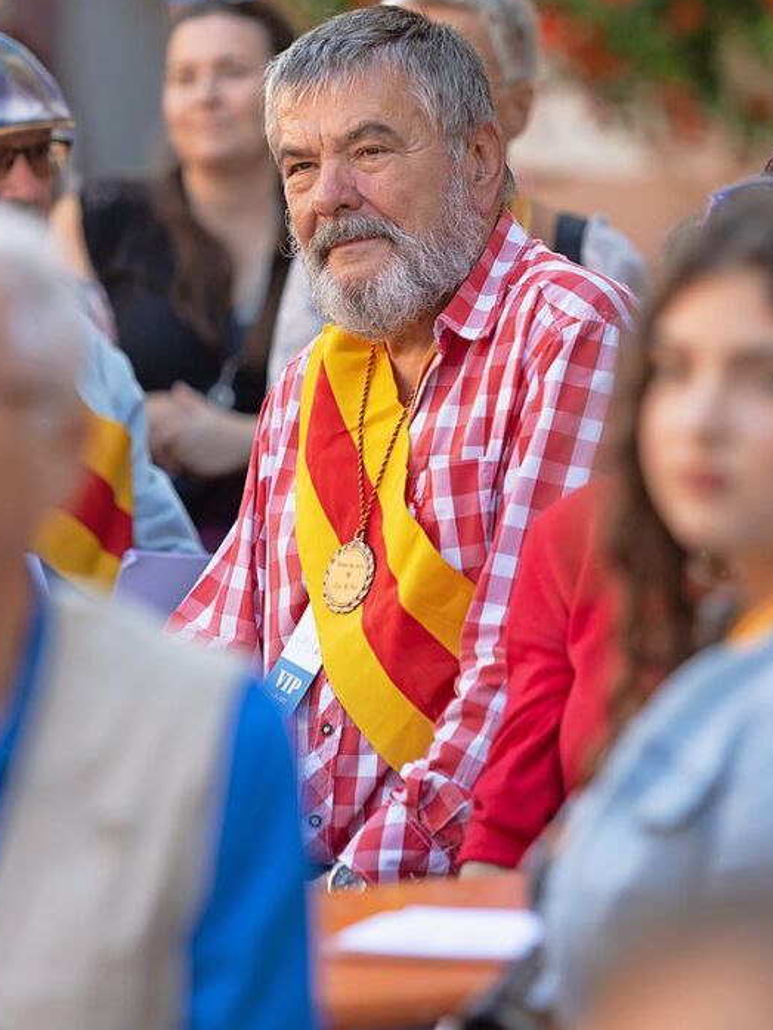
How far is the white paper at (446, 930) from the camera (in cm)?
564.8
